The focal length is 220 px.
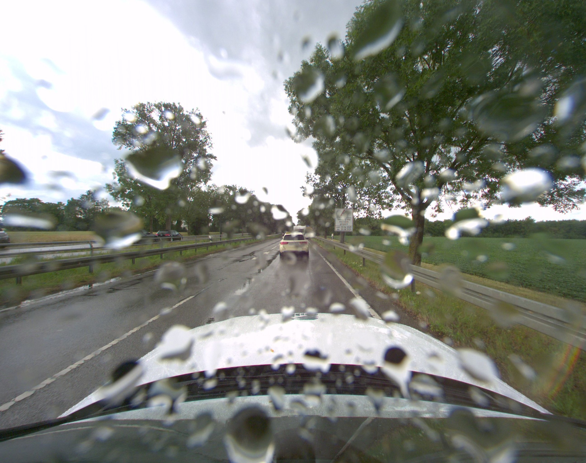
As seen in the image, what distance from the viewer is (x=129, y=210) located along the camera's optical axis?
30.9m

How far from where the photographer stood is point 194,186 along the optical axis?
139 ft

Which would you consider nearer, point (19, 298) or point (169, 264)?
point (19, 298)

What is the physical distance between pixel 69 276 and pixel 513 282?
19.9 metres

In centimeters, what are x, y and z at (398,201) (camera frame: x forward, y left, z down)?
(1576, -731, -204)

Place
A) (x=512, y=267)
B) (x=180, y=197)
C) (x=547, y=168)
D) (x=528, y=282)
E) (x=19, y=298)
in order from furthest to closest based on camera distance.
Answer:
(x=180, y=197)
(x=512, y=267)
(x=528, y=282)
(x=547, y=168)
(x=19, y=298)

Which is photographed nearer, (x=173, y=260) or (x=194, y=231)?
(x=173, y=260)

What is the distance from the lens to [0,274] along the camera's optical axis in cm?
525

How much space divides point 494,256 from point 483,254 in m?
2.56

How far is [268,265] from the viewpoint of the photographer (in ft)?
33.7

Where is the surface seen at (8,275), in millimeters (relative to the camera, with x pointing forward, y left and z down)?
(5388, 7102, 1110)

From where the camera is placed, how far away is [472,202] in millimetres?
12753

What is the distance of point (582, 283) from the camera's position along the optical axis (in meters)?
10.6

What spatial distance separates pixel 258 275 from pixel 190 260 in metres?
7.44

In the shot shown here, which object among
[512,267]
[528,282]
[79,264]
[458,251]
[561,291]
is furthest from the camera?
[458,251]

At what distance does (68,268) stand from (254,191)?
5356 cm

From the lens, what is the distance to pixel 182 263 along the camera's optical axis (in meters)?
11.3

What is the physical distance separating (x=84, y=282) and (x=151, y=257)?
638 cm

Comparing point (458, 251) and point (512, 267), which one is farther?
point (458, 251)

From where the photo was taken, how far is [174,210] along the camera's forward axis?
137 ft

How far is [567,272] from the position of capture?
13998 millimetres

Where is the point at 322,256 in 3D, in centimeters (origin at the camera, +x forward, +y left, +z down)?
(1334, -156, 156)

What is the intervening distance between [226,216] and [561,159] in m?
65.0
